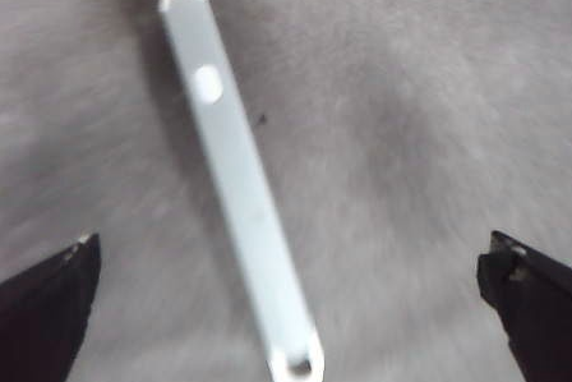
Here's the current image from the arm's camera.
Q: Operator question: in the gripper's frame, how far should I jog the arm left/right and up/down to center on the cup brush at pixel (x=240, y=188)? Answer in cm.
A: 2.1 left; 2.8 down
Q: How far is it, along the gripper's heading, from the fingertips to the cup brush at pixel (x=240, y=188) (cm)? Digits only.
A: 9.3
